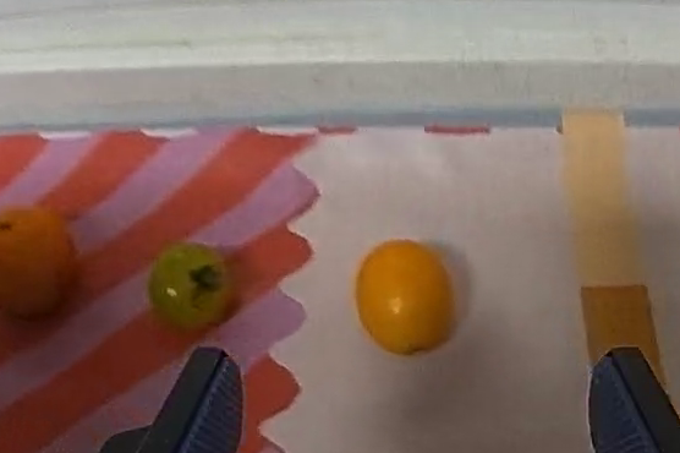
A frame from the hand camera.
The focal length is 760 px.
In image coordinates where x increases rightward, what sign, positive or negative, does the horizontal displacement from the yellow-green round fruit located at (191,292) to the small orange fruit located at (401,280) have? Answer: Positive
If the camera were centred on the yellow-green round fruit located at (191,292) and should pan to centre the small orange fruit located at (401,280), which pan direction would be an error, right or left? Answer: Left
